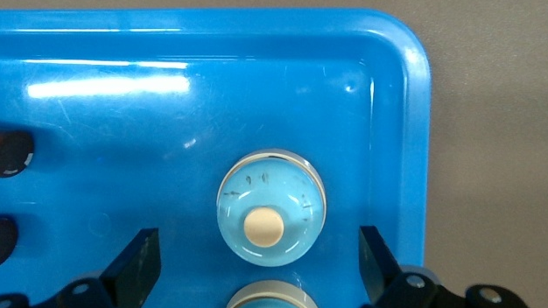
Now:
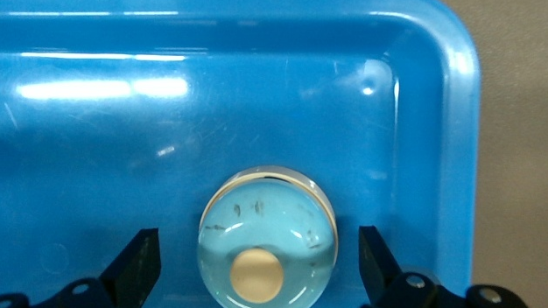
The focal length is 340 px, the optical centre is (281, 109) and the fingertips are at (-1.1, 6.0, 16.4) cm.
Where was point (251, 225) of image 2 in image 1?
[259, 191]
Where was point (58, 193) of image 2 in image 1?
[102, 172]
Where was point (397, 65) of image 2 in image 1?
[371, 69]
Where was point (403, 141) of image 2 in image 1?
[377, 128]
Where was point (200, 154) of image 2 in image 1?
[217, 139]
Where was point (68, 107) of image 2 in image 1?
[109, 103]
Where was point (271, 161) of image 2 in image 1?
[274, 145]
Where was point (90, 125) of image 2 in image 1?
[128, 118]
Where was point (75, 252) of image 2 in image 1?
[116, 219]
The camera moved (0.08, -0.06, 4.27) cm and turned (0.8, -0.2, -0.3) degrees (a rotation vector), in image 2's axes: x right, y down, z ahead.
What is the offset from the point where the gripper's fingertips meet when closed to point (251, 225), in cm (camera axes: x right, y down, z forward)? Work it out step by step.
Match in image 1: (259, 191)
Lens distortion: small
Corrected for the turn = (259, 191) rotated by (-0.8, 0.2, 0.3) degrees = (260, 196)
Disparity in y = 196 - 225 = -29 px
Pixels from centre = 196 - 109 = 87 px
Depth = (focal length · move down - pixels from centre · move ahead) / disparity = (340 · (-0.06) - 87 · 4.27) / (-29) = (-20.4 - 371.49) / (-29) = -391.89 / (-29) = 13.5 cm
Right of the camera = (x - centre x) · depth / focal length = (251 - 281) · 13.5 / 340 = -1.2 cm
Down from the camera = (y - centre y) · depth / focal length = (225 - 109) · 13.5 / 340 = 4.6 cm
From the fingertips = (right, down, depth) - fingertips = (-1.2, 4.6, 13.5) - (-1.1, 6.0, 16.4) = (-0.1, -1.4, -2.9) cm
Would the fingertips close on that exact spot? maybe
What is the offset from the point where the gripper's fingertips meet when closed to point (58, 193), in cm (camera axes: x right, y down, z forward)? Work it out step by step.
Match in image 1: (102, 172)
Lens distortion: small
Corrected for the turn = (102, 172) rotated by (-0.8, 0.2, 0.3) degrees = (103, 176)
Disparity in x = 103 - 58 = 45 px
Pixels from centre = 103 - 281 = -178 px
Depth = (focal length · move right - pixels from centre · move ahead) / disparity = (340 · 0.08 - (-178) · 4.27) / 45 = (27.2 - (-760.06)) / 45 = 787.26 / 45 = 17.5 cm
Right of the camera = (x - centre x) · depth / focal length = (58 - 281) · 17.5 / 340 = -11.5 cm
Down from the camera = (y - centre y) · depth / focal length = (193 - 109) · 17.5 / 340 = 4.3 cm
From the fingertips = (right, down, depth) - fingertips = (-11.5, 4.3, 17.5) - (-1.1, 6.0, 16.4) = (-10.4, -1.7, 1.1) cm
Would the fingertips close on that exact spot? no
